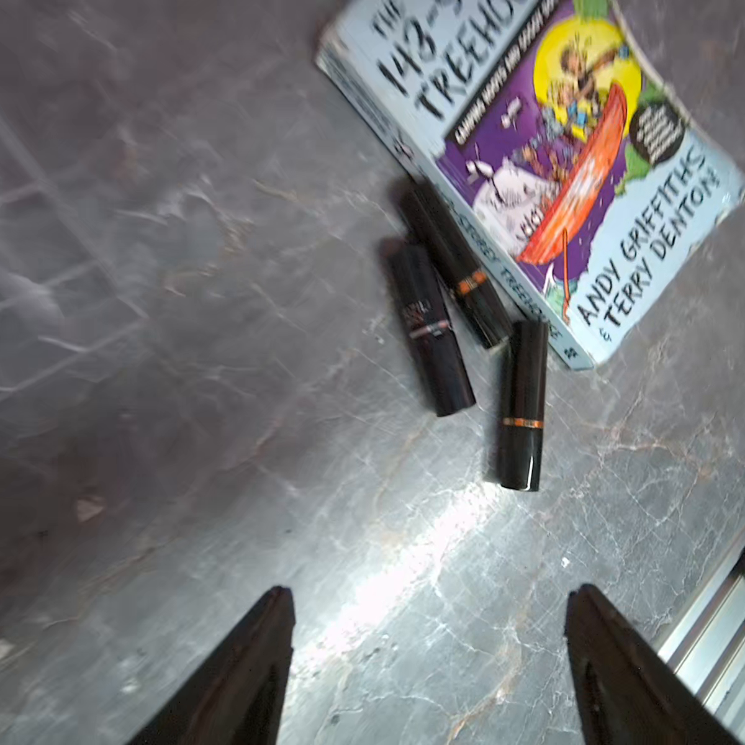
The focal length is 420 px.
From the end effector's own viewpoint, up or down to point at the paperback located at (580, 160)?
Up
If the gripper moves 3 inches in the direction it points, is it still short of the paperback located at (580, 160), or not?
Yes
I need to center on the paperback located at (580, 160). Shift left or right?
Right
